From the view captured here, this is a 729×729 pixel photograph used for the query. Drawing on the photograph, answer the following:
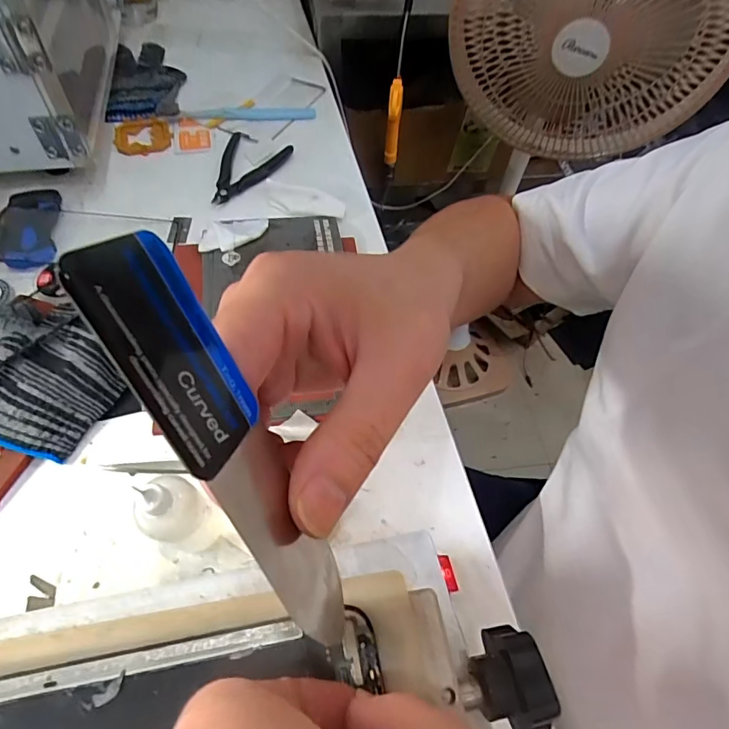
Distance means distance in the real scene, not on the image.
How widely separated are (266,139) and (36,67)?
0.22 m

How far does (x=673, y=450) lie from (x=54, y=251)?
1.637 ft

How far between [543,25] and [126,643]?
0.70 metres

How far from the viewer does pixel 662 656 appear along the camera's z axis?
0.23 meters

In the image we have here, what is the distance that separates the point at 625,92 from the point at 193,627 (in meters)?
0.75

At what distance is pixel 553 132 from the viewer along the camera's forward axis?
665 millimetres

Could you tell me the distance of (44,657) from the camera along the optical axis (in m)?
0.14

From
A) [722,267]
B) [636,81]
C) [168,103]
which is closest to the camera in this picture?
[722,267]

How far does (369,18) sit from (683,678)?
732 mm

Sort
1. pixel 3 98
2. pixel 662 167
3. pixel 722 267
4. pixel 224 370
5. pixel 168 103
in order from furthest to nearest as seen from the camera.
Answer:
pixel 168 103 → pixel 3 98 → pixel 662 167 → pixel 722 267 → pixel 224 370

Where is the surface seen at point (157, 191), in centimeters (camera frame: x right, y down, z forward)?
(-21.4, -17.7, 48.2)

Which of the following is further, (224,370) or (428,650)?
(428,650)

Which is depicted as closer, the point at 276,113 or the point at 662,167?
the point at 662,167

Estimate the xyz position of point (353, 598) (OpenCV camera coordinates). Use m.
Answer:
(-0.004, 0.075, 0.151)

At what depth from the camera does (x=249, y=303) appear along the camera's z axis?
0.448 feet

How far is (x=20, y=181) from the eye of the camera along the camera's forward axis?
18.44 inches

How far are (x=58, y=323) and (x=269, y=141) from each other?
30.8 cm

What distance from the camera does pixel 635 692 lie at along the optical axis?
239 mm

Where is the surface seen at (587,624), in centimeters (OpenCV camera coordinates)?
(13.0, 15.2, 28.0)

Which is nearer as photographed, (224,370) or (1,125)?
(224,370)

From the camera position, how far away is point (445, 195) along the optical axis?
0.90m

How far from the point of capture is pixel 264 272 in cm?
14.3

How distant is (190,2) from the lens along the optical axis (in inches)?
29.01
